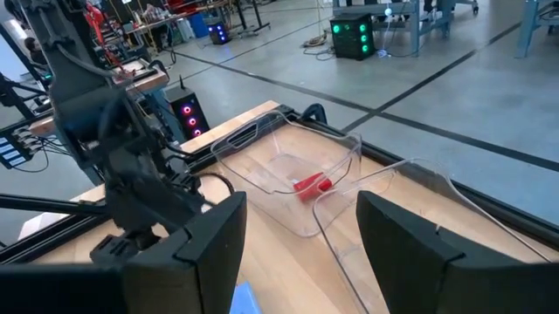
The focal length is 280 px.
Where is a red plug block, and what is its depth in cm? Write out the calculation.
Position in the image: (313, 187)
Edges: (298, 194), (327, 179)
Span in pixels = √((327 − 298)² + (194 − 179)²) = 33 px
Real span ≈ 6.1 cm
Depth = focal length × real span ÷ span in pixels = 280 × 6.1 ÷ 33 = 51.8 cm
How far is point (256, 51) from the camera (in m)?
5.14
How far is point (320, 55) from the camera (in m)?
4.07
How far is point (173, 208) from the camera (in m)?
0.31
